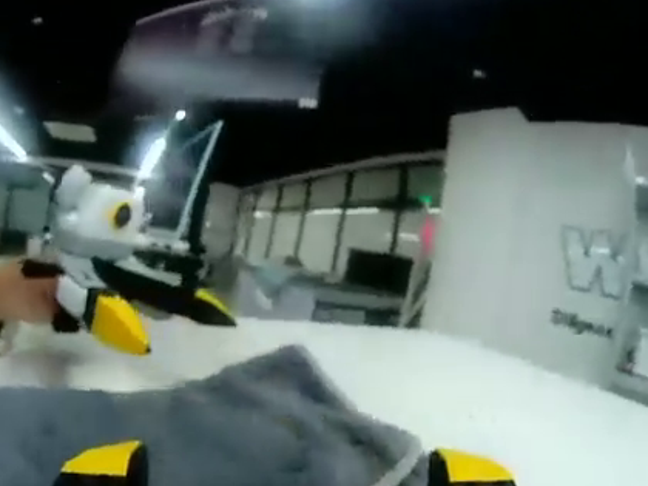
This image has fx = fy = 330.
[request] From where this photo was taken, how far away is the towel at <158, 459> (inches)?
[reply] Approx. 4.8 in.
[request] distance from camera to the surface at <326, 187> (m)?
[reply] Approx. 4.893 m.
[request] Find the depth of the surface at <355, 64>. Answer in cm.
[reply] Approx. 265.5 cm.
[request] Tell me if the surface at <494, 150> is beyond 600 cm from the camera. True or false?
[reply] False.
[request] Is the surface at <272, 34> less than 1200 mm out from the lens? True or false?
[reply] True.
